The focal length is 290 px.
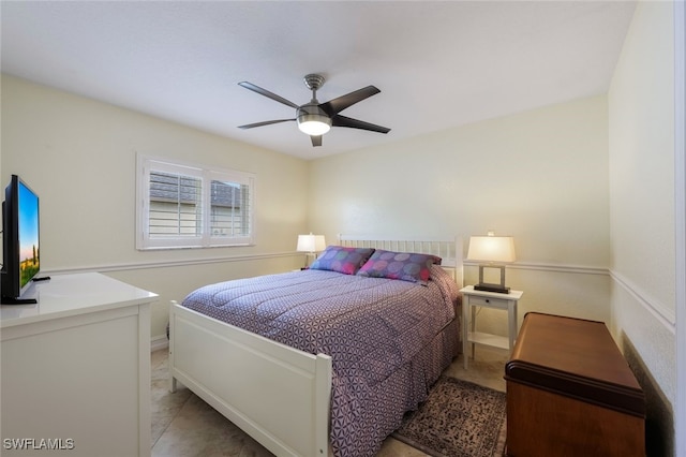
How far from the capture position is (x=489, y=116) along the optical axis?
3.00 metres

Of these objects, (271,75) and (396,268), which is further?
(396,268)

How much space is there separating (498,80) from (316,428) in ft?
8.75

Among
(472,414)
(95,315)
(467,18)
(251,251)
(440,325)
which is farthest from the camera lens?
(251,251)

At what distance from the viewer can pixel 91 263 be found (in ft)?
8.61

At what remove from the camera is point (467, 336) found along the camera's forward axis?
2664 mm

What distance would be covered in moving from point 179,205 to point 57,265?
1.14 m

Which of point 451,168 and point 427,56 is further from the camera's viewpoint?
point 451,168

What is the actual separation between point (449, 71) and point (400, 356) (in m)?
2.05

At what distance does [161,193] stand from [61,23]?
168 cm

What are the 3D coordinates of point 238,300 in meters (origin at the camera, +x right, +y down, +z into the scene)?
(-0.69, 0.48, 1.92)

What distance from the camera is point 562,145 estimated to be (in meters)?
2.69

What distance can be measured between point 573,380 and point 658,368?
14.4 inches

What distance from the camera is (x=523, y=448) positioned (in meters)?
1.29

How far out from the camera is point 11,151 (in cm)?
223

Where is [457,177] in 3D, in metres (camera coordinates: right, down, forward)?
(1.31, -0.58, 3.30)

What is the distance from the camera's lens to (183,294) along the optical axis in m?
3.25

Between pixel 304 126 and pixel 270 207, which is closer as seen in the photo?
pixel 304 126

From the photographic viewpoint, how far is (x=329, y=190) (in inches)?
178

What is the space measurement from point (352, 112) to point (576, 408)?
8.78 ft

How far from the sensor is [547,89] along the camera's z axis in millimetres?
2432

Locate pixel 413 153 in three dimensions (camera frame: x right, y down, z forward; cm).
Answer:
(88, -94, 364)

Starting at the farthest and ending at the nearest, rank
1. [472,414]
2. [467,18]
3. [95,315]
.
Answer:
[472,414]
[467,18]
[95,315]
